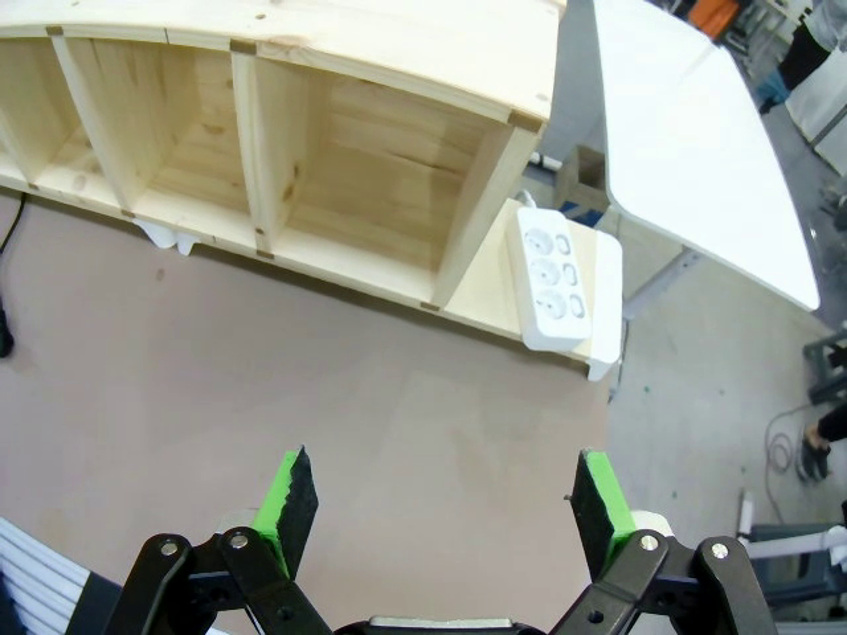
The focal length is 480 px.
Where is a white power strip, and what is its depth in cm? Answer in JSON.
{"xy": [545, 270], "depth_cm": 53.8}
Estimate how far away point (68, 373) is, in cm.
45.5
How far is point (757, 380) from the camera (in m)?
1.872
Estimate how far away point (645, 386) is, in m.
1.699
